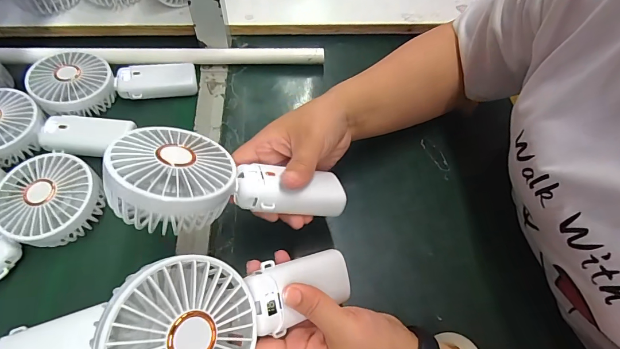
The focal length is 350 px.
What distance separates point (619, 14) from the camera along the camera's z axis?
20.4 cm

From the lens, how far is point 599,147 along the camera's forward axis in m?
0.217

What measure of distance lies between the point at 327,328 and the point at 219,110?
11.80 inches

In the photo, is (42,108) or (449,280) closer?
(449,280)

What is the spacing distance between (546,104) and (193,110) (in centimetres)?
38.9

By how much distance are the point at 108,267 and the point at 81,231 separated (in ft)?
0.147

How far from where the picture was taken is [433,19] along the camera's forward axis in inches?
20.03

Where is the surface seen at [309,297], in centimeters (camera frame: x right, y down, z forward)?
(0.0, 8.5, 24.0)

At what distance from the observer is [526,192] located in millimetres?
267

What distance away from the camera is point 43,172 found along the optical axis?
13.40 inches

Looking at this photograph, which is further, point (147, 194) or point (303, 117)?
point (303, 117)

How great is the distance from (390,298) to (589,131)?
0.674ft

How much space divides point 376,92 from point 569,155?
171 millimetres

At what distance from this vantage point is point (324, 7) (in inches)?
20.69

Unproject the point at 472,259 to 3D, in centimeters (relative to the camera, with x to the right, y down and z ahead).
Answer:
(16.3, 8.5, 34.8)

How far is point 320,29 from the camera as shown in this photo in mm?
505

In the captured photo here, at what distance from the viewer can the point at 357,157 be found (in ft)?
1.322

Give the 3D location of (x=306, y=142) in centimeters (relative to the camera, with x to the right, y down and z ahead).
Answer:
(-0.3, -2.7, 28.9)

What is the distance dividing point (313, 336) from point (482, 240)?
213mm

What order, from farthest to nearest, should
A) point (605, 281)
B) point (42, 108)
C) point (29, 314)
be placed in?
1. point (42, 108)
2. point (29, 314)
3. point (605, 281)

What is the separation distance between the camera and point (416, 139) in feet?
1.407

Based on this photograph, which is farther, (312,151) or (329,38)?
(329,38)

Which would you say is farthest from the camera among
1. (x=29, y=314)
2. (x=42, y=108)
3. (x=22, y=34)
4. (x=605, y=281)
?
(x=22, y=34)
